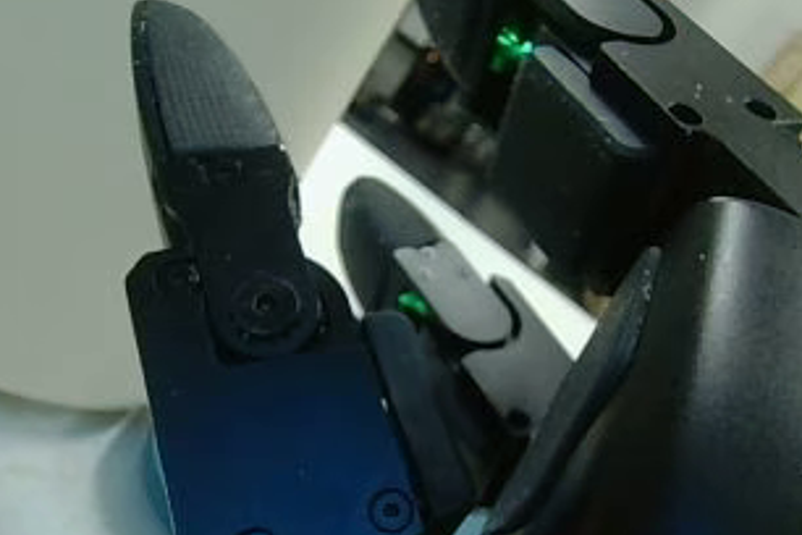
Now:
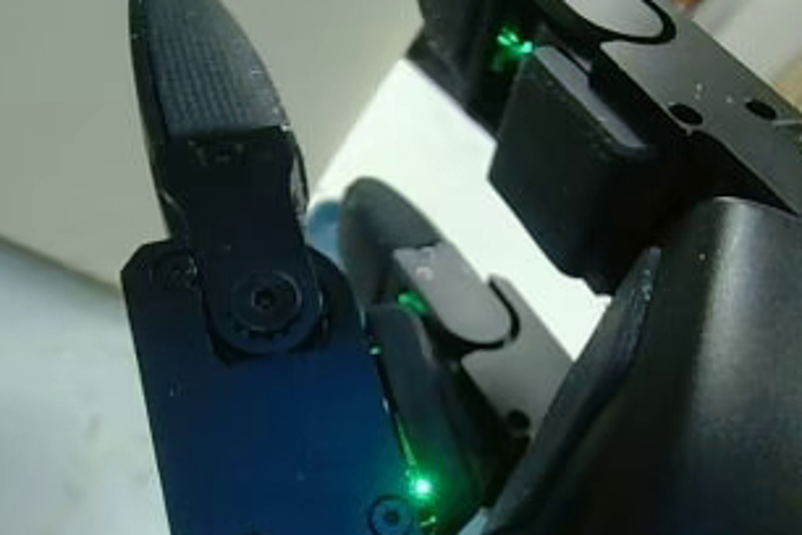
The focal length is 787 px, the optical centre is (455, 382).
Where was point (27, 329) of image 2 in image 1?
out of view
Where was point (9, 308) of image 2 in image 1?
out of view
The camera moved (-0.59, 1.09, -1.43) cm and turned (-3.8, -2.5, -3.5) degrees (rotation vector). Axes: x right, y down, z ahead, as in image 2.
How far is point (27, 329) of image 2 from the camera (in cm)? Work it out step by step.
Same point in image 1: out of view, so can't triangulate
Depth by eye ~ 20.5 cm
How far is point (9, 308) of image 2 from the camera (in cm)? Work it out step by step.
Same point in image 1: out of view, so can't triangulate
Depth by eye ~ 20.6 cm
